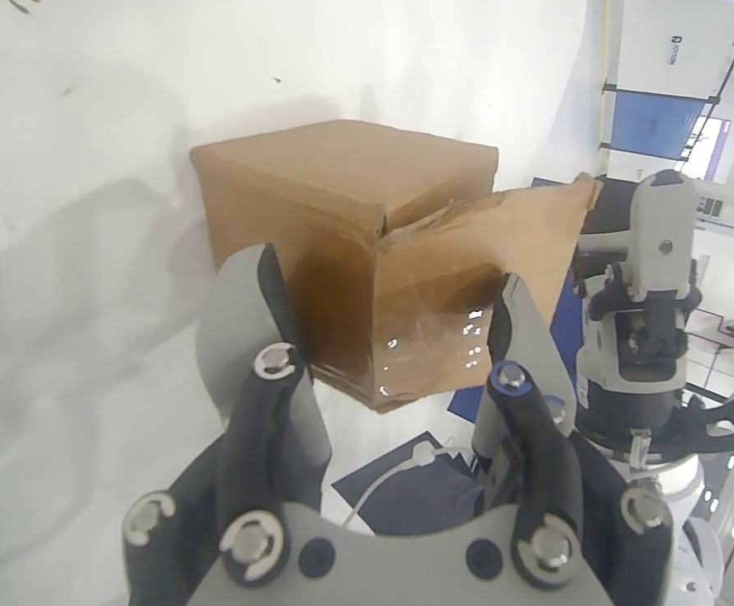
The depth of the point at <608, 32> minus the depth of the carton at <343, 180> comes out to 304.3 centimetres.
The vector from the point at <608, 32> to the carton at <343, 180> has a length of 443.4 centimetres.
The picture puts the point at <91, 455> at a depth of 14.7 centimetres.
A string stretched from the point at <91, 455> to the point at <711, 33> would measure 432.6 centimetres.
By my estimate, the point at <319, 446> is 9.5 centimetres from the camera.
